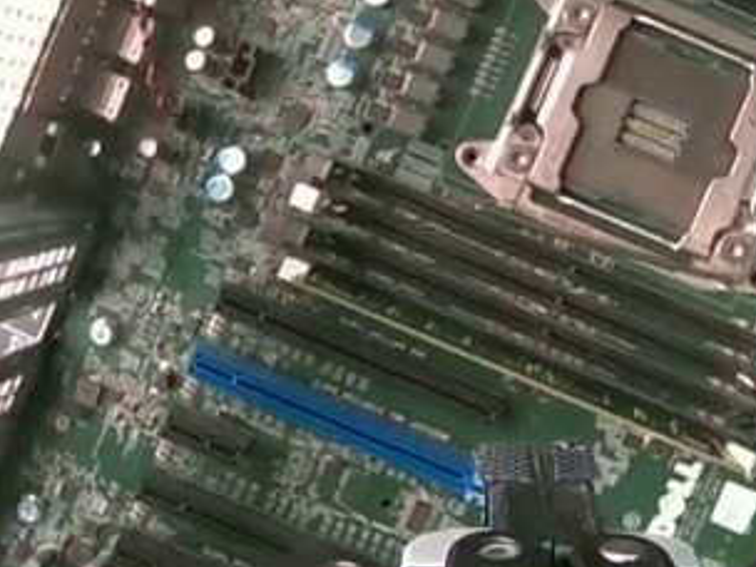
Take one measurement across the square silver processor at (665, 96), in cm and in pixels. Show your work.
Physical span: about 7.5 cm
Opposite edges: (606, 246), (698, 15)
Apparent span = sqrt((698 - 606)^2 + (246 - 15)^2) = 249 px
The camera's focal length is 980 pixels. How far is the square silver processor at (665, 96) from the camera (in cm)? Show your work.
Distance = focal length * physical span / apparent span = 980 * 7.5 / 249 = 29.5 cm
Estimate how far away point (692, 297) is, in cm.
29.6
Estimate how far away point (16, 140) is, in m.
0.265
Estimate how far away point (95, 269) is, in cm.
29.9
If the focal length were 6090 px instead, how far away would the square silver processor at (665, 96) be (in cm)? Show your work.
Distance = focal length * physical span / apparent span = 6090 * 7.5 / 249 = 183.4 cm
